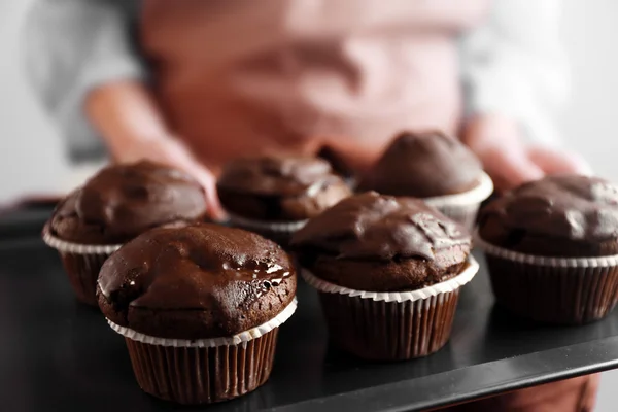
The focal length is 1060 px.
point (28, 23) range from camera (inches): 23.0
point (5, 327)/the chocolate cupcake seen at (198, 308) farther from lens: point (5, 327)
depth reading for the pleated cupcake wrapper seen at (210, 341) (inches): 15.5
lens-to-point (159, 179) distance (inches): 18.5
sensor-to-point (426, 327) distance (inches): 16.8
